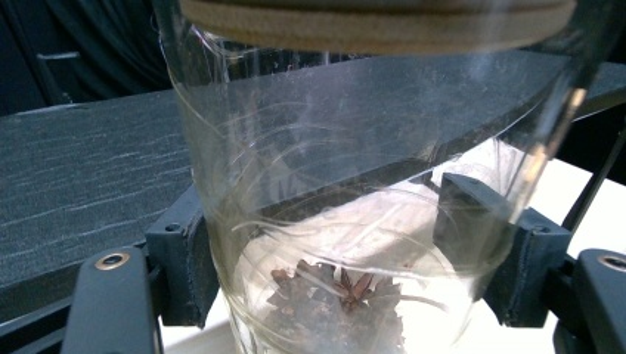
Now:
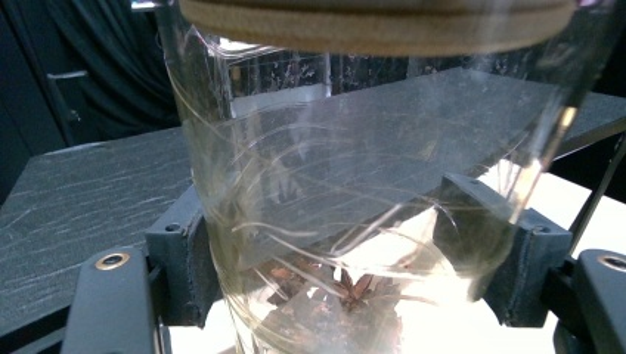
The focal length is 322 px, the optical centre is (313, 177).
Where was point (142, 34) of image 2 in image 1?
[137, 17]
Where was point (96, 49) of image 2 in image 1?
[89, 31]
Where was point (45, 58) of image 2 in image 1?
[33, 37]
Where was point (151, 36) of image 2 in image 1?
[146, 18]
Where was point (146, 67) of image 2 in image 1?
[141, 50]
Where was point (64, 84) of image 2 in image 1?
[54, 64]
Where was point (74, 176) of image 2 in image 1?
[44, 133]
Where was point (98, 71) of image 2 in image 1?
[89, 51]
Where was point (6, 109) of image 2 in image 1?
out of view
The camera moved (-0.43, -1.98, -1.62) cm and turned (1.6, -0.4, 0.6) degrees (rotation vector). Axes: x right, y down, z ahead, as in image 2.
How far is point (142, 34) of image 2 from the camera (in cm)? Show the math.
Match in image 1: (137, 17)
Lens distortion: small
With the camera's turn undone = (137, 17) rotated by (-1.6, 0.4, -0.6) degrees = (141, 30)
Parallax in y = 30 - 34 = -4 px, too small to triangulate
Estimated depth ≈ 180.0 cm
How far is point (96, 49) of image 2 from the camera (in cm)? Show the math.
Match in image 1: (89, 31)
Lens distortion: small
With the camera's turn undone = (89, 31) rotated by (-1.6, 0.4, -0.6) degrees = (94, 45)
Parallax in y = 45 - 49 = -4 px, too small to triangulate
Estimated depth ≈ 171.6 cm
